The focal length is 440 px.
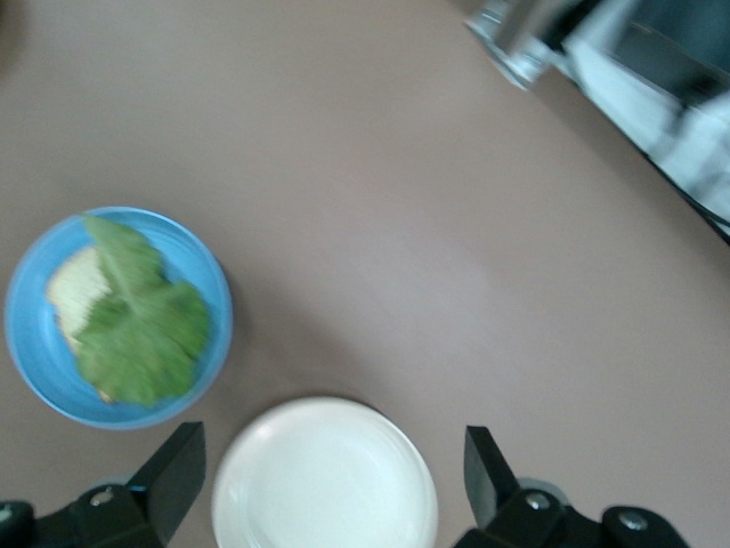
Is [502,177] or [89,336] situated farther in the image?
[502,177]

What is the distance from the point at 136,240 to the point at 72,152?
126mm

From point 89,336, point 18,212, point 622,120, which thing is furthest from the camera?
point 622,120

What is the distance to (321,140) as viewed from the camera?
1.425 ft

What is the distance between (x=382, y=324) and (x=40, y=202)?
351 millimetres

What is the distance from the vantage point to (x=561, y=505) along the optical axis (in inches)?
4.12

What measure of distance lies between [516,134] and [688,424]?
33.6cm

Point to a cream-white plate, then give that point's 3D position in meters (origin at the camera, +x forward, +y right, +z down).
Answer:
(325, 502), at (0.415, -0.040, 0.214)

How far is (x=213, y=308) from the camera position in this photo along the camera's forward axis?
40.8 cm

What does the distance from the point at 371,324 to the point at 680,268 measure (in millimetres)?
317

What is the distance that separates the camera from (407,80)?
0.440m

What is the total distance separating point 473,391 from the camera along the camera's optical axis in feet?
1.408

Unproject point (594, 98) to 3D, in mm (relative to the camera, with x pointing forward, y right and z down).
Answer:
(451, 234, -183)

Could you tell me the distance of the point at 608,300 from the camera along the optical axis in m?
0.437

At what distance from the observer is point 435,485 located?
42.4 centimetres

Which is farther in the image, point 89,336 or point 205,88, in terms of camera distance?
point 205,88

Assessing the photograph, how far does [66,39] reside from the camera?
1.411 feet

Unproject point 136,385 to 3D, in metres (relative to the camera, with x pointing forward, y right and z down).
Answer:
(0.393, -0.207, 0.098)
